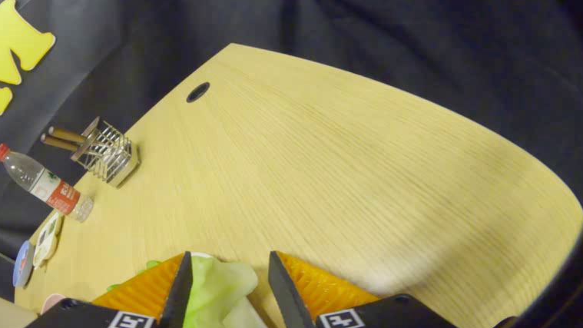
What's the as-the-crow-flies distance from point (374, 225) to the tabletop at (353, 172) in mm? 52 mm
how far away is point (240, 305) from point (192, 94)
Report lengths in mm. 459 mm
Estimate depth: the tabletop at (353, 172). Report lengths in mm. 188 mm
What is the distance between point (104, 186) and point (360, 225), measured point to point in mm? 493 mm
What's the length of the vector from point (341, 245) to point (175, 19) in mm? 741 mm
please estimate depth for point (104, 186)
Report lengths in mm. 403 mm
From where the camera sits, does point (360, 225) lie nearer than point (175, 19)? Answer yes or no. yes
depth of point (240, 305)
Report lengths in mm. 135 mm
